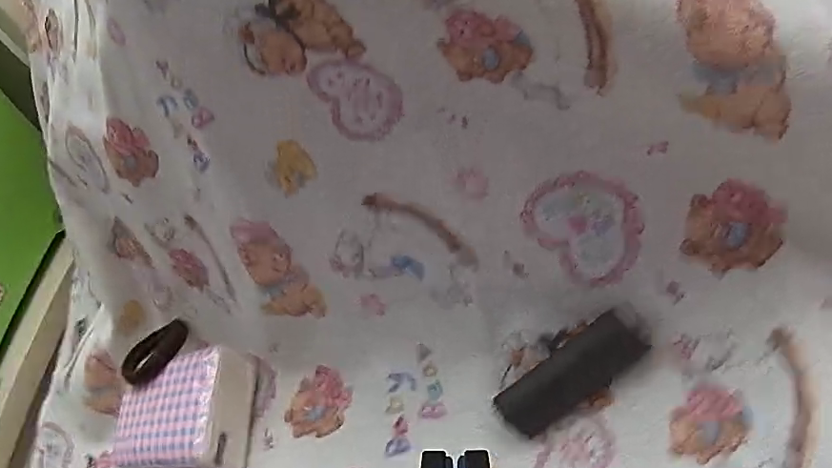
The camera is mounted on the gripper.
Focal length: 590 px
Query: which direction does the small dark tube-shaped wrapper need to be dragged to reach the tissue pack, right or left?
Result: left
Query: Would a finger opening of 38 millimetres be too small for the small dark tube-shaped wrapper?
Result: no
